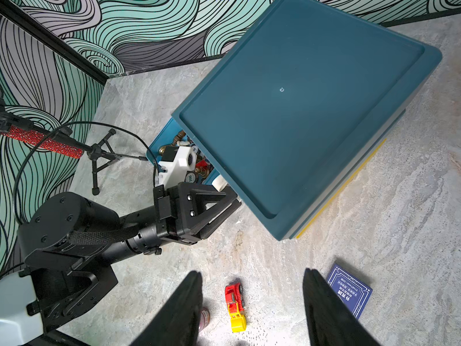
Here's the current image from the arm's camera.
Under 50cm from my fingertips to the toy car?
Answer:
Yes
